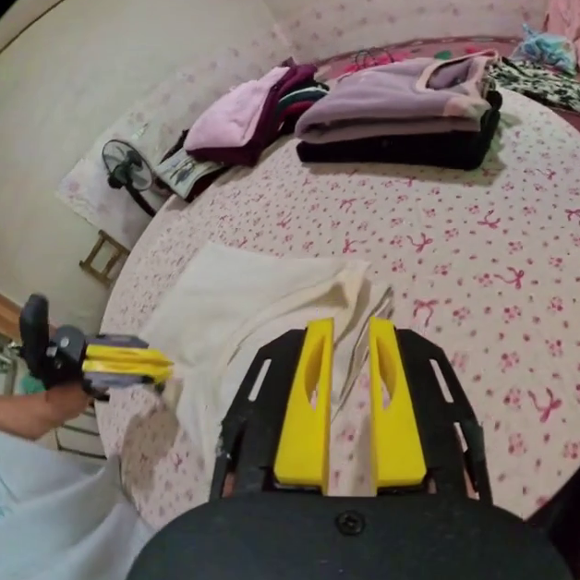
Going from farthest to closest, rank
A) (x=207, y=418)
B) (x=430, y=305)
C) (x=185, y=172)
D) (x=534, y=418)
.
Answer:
1. (x=185, y=172)
2. (x=207, y=418)
3. (x=430, y=305)
4. (x=534, y=418)

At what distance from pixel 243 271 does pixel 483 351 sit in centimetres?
39.2

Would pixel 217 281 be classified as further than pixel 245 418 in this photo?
Yes

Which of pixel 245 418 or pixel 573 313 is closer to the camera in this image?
pixel 245 418

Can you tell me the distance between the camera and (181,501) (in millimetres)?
307

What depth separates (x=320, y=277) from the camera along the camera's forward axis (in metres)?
0.358

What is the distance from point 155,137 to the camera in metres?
2.098

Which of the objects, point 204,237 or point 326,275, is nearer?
point 326,275

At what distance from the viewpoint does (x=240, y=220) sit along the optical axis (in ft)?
2.030

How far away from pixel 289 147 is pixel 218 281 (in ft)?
1.627

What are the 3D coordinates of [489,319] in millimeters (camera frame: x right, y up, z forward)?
(213, -26, 221)

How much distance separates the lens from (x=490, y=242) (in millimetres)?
265

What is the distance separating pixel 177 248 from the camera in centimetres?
74.9

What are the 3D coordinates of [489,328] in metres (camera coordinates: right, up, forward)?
(0.209, -0.036, 0.217)

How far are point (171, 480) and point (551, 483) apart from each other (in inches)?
20.19

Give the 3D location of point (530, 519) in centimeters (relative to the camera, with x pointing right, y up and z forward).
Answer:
(20.1, -20.0, 9.7)

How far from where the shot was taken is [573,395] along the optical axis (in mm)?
130

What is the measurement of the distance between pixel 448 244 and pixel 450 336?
13.4 cm

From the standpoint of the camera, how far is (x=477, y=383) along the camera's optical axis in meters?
0.196

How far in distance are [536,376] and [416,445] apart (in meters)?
0.233

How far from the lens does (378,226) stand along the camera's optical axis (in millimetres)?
378

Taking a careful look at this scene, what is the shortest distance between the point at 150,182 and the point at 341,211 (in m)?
2.054

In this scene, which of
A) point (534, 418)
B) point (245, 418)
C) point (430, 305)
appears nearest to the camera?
point (245, 418)
